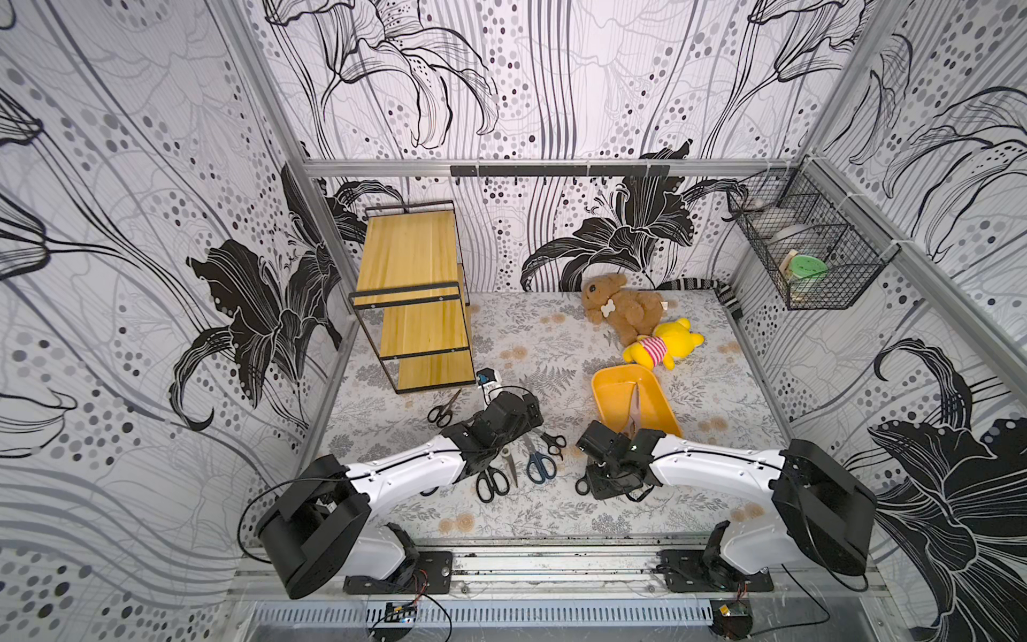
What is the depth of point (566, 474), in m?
0.879
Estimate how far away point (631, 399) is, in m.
0.985
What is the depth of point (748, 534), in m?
0.585
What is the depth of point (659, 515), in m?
0.821
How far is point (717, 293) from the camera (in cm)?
123.3
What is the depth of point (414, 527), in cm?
81.4
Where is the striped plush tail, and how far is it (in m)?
(678, 283), 1.238 m
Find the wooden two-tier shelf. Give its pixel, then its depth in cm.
(415, 313), 95.7 cm
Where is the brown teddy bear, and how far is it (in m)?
(632, 315), 1.034 m
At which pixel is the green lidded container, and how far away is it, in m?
(802, 270), 0.798 m
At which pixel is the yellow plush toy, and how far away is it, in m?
(667, 343), 1.030 m
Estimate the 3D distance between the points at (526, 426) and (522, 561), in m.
0.302
